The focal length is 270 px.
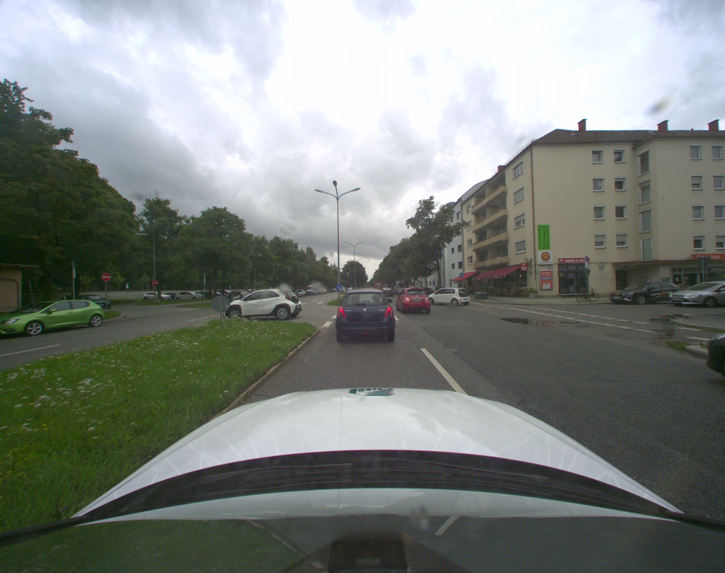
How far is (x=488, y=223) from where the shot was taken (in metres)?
35.5

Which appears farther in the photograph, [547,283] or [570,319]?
[547,283]

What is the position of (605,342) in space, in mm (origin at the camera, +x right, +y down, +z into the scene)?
(6502, 1548, 7412)

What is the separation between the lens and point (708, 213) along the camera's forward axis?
24705mm

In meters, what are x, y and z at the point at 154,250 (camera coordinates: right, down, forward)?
(-27.70, -4.41, 35.30)

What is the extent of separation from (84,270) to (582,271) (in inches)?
2189

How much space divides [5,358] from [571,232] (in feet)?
116

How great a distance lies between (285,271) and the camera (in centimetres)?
4757

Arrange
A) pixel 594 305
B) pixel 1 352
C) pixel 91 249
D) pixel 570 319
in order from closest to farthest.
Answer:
1. pixel 1 352
2. pixel 570 319
3. pixel 91 249
4. pixel 594 305

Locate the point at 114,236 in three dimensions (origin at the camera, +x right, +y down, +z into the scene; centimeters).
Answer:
(-1474, -280, 1582)

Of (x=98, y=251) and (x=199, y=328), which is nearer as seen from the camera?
(x=199, y=328)

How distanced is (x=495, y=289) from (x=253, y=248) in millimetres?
32104

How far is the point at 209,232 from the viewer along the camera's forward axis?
30.8 metres

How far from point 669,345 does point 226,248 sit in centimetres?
3186

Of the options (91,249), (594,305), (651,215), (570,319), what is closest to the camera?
(570,319)

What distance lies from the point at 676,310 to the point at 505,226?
2187 centimetres

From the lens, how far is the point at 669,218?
24.6 metres

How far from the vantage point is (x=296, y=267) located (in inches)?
2134

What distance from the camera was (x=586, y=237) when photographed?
86.2 feet

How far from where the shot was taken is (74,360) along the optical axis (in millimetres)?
5037

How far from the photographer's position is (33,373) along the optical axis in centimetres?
422

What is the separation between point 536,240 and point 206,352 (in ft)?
96.0

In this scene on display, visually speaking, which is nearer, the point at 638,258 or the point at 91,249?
the point at 91,249
